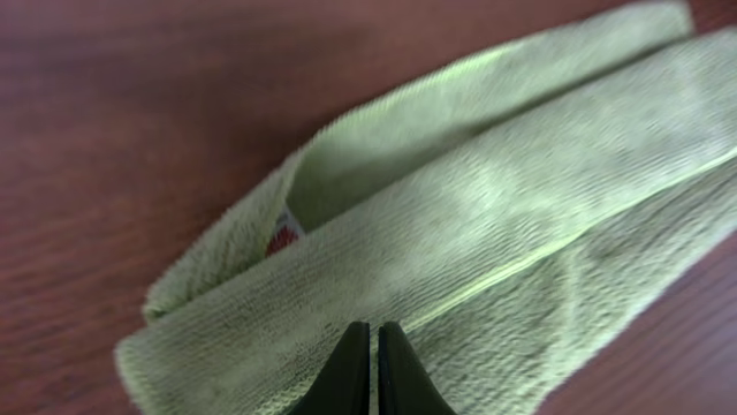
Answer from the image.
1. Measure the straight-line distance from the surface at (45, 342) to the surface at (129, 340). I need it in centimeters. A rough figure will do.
4
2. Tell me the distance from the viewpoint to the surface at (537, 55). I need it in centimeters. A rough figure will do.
19
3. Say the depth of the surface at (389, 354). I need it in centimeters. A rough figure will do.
7
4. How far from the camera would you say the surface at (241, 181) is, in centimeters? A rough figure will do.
15
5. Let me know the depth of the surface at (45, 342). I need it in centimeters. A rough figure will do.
13
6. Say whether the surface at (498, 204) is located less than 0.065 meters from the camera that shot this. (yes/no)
no
